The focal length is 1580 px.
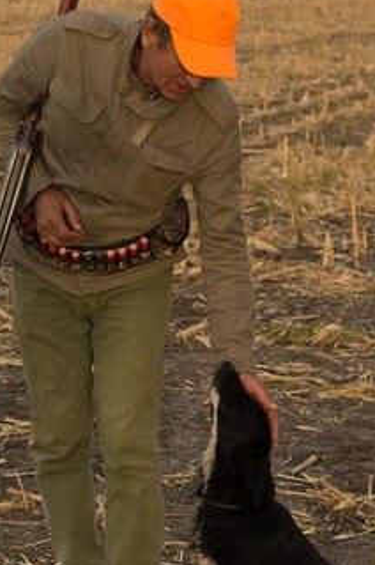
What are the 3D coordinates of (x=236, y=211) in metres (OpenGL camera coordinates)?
(0.16, 0.23, -5.15)

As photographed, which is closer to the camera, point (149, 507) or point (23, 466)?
point (149, 507)

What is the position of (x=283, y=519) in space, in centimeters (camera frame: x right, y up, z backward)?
(30, -75, -499)

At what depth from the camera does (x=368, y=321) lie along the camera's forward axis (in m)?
9.35

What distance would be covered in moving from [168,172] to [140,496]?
3.56 feet

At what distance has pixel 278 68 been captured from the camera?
68.0 feet

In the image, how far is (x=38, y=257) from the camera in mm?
5193

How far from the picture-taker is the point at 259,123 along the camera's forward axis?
16.3 metres

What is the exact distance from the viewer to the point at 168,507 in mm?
6537

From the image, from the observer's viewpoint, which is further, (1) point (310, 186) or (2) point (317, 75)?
(2) point (317, 75)

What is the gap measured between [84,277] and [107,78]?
2.13 ft

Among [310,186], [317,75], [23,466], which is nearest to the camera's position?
[23,466]

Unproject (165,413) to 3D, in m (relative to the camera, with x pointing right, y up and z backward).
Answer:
(-0.11, -0.64, -7.70)

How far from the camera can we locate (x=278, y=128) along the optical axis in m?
15.9

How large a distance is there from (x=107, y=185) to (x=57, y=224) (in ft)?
0.67

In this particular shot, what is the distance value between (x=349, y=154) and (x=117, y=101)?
9.54 m

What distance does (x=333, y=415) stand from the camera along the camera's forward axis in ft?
25.6

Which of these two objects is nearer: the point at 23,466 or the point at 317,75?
the point at 23,466

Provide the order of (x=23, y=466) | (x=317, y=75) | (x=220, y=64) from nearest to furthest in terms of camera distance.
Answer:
(x=220, y=64), (x=23, y=466), (x=317, y=75)

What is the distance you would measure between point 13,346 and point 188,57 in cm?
435

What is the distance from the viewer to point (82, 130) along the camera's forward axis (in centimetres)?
505

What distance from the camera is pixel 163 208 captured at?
5.16 m

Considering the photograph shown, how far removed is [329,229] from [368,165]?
7.84ft
